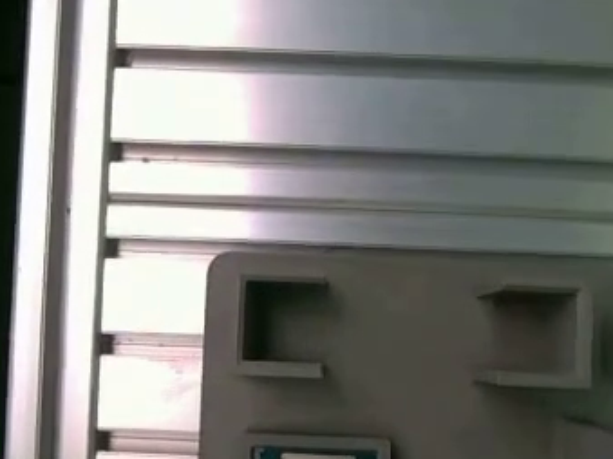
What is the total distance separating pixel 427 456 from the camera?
0.912ft

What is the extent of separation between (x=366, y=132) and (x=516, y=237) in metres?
0.076

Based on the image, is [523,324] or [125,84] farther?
[125,84]

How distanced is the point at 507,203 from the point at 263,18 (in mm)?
128

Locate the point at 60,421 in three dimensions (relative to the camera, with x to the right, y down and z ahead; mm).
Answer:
(-101, 79, 288)

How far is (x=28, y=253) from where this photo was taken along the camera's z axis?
29.6 centimetres

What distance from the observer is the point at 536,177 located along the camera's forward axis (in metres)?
0.303

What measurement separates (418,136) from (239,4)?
9.3 centimetres

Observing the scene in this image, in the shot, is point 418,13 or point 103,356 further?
point 418,13

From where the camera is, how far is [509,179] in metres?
0.303

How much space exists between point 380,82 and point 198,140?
8.0 cm

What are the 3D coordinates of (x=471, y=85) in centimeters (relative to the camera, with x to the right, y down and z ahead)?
(6.9, -5.9, 30.9)

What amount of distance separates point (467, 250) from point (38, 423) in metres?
0.190

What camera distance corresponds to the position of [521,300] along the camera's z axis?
0.279 meters

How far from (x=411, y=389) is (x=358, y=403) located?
0.022 meters

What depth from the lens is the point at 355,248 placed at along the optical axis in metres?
0.299

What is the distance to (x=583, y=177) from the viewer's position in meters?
0.303

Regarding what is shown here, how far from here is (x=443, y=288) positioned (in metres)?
0.289

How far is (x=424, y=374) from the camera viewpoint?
0.283 meters

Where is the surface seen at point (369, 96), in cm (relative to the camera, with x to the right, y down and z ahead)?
(2.6, -5.4, 30.8)

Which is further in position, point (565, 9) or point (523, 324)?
point (565, 9)
